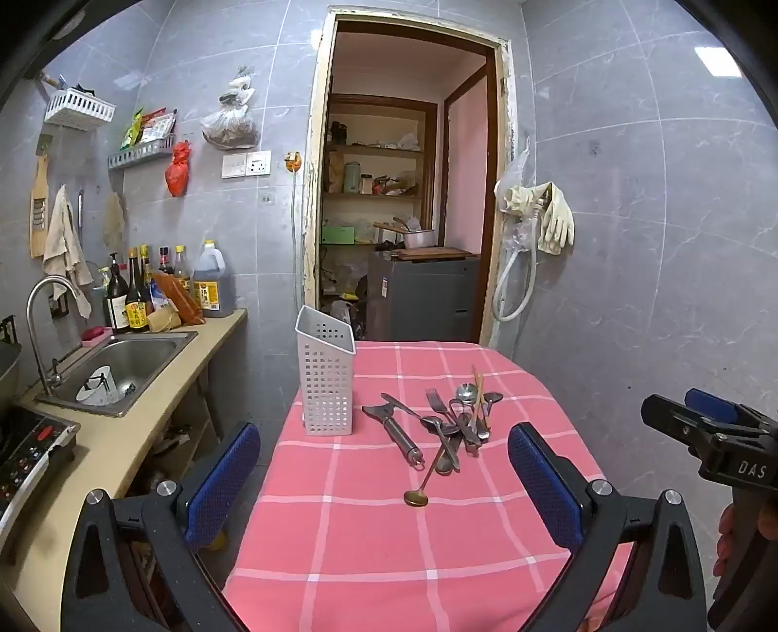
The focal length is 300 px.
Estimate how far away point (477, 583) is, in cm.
19.4
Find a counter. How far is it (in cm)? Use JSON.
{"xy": [370, 545], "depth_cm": 24.4}
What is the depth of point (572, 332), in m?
0.859
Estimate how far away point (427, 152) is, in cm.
196.8
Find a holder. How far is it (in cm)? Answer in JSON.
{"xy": [325, 377], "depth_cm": 39.0}
